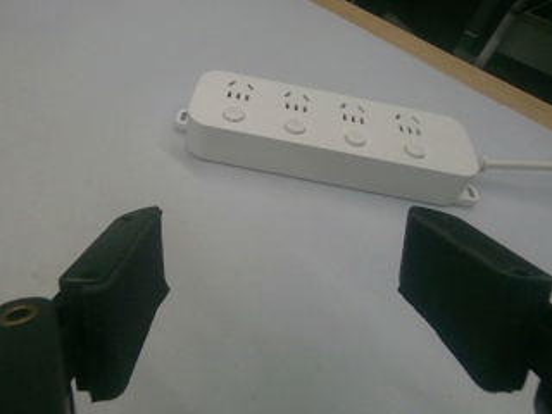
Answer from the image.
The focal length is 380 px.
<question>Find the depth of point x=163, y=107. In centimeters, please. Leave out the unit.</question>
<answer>28.6</answer>
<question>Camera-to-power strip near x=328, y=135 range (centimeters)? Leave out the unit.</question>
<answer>25.4</answer>
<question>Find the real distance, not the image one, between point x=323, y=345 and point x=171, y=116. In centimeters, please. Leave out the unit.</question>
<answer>19.5</answer>
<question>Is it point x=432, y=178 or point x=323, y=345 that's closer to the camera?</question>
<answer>point x=323, y=345</answer>
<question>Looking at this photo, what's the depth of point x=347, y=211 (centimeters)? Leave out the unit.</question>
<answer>25.6</answer>
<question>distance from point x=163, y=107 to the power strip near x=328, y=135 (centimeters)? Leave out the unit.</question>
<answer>13.1</answer>
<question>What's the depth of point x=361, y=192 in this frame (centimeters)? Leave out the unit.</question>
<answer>27.0</answer>
